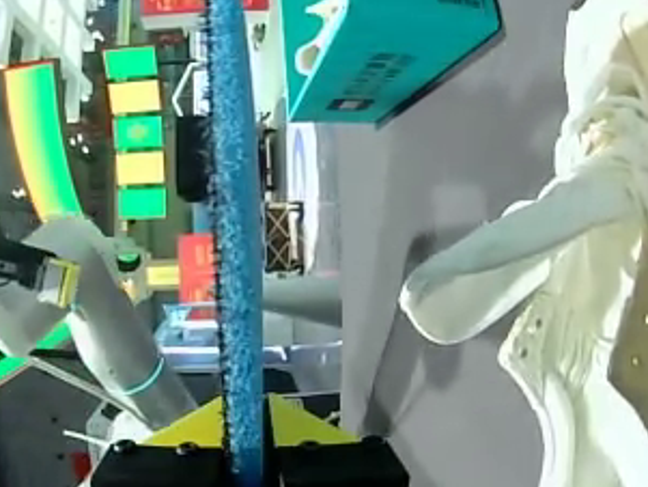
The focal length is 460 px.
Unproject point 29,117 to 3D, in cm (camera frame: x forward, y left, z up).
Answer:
(583.1, 452.4, 198.6)

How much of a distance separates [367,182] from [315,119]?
16.4cm

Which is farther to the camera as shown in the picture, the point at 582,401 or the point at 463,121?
the point at 463,121

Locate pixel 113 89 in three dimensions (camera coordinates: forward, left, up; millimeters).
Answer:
(6661, 3423, 2573)

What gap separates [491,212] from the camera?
0.396 meters

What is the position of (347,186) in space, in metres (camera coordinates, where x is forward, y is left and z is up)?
(0.896, -0.048, 0.112)

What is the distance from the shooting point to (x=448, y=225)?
0.483 meters

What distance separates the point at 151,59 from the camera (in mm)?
6713

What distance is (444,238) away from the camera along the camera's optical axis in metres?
0.496

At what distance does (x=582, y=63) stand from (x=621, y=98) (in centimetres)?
4.2

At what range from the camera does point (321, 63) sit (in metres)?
0.424

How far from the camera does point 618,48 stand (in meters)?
0.164

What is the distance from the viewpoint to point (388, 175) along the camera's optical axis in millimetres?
662

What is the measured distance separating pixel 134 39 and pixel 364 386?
25.615ft

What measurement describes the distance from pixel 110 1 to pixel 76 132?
101.56 inches

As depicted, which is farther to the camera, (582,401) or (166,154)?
(166,154)

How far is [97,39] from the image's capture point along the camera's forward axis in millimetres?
6786

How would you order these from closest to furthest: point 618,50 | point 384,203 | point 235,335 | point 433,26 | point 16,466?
point 235,335, point 618,50, point 433,26, point 384,203, point 16,466

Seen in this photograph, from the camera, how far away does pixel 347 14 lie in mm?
320

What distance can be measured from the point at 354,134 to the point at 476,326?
681 mm

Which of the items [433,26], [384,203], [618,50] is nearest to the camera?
[618,50]

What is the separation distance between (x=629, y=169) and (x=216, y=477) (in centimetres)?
16.3
